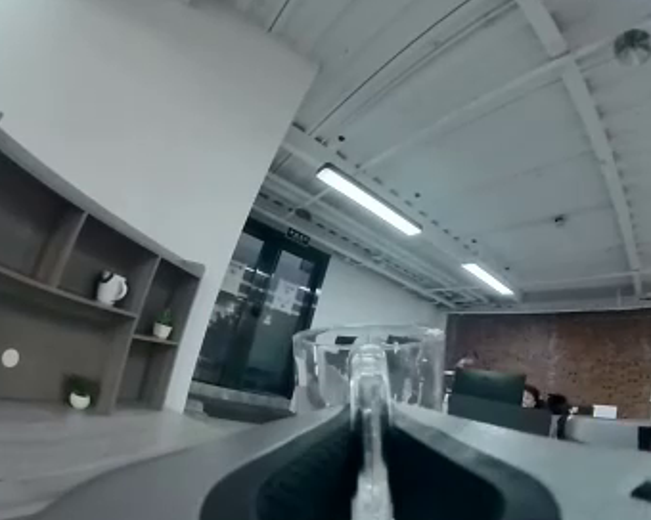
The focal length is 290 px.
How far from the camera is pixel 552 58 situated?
3.382 ft

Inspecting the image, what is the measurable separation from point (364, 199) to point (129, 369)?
2.075 meters

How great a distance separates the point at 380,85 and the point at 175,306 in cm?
185.7

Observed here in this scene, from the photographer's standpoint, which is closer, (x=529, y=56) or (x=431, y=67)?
(x=529, y=56)

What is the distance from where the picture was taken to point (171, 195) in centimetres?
126.6

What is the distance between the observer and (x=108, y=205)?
3.661 feet

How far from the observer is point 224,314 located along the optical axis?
12.726 feet

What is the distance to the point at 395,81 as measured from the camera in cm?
175.8

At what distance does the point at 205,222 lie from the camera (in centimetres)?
133.3

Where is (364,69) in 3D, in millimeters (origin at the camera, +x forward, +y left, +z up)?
(1743, -234, 1295)

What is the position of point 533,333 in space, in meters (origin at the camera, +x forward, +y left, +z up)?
(4.134, -3.570, -1.295)

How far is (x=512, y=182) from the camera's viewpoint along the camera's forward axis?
224.3cm

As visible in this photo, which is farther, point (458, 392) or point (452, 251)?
point (452, 251)

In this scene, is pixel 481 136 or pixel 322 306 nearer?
pixel 481 136

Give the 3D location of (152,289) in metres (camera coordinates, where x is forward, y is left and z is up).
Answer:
(1.069, 0.682, -0.113)

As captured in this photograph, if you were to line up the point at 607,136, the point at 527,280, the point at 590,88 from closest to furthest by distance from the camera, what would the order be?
the point at 590,88, the point at 607,136, the point at 527,280

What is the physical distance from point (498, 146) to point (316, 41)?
5.095 feet

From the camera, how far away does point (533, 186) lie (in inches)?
85.75

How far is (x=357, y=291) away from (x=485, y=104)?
372.6 cm

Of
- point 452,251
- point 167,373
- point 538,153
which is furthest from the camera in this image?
point 452,251

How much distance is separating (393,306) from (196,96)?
472.6 centimetres

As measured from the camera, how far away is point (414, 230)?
268.4cm

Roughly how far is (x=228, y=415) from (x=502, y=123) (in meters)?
4.122
